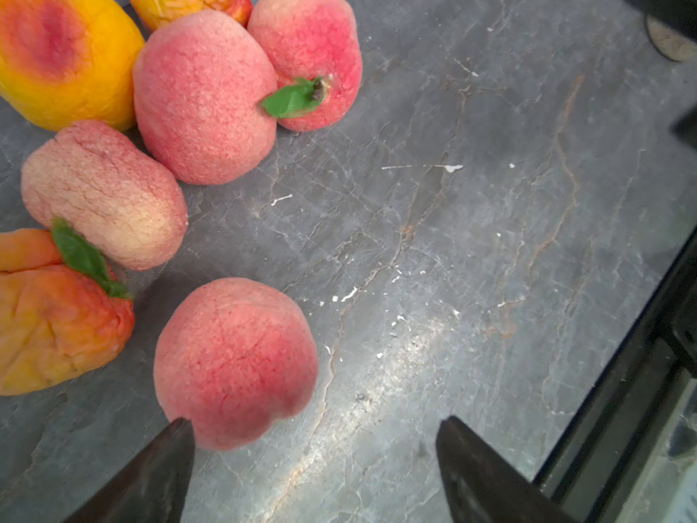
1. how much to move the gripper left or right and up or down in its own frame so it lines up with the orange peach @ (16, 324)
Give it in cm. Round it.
left: 11 centimeters / up: 2 centimeters
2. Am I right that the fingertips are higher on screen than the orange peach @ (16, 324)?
no
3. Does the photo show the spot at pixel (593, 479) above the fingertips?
no
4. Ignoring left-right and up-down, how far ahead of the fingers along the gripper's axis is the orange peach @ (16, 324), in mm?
~25 millimeters
